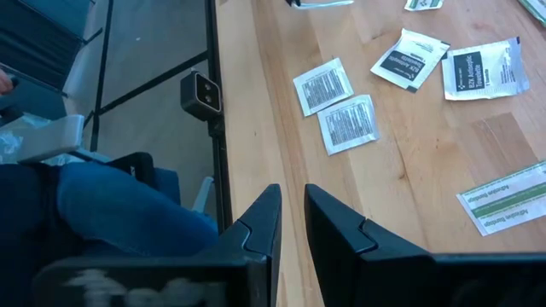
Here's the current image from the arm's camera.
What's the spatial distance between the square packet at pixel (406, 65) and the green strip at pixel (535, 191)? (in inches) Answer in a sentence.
As the crow flies, the square packet at pixel (406, 65) to the green strip at pixel (535, 191) is 5.7 inches.
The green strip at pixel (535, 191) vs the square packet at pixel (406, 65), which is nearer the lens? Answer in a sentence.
Measured from the camera, the closer of the green strip at pixel (535, 191) and the square packet at pixel (406, 65) is the green strip.
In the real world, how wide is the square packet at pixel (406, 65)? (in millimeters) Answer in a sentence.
Measured across, the square packet at pixel (406, 65) comes to 45 millimeters.
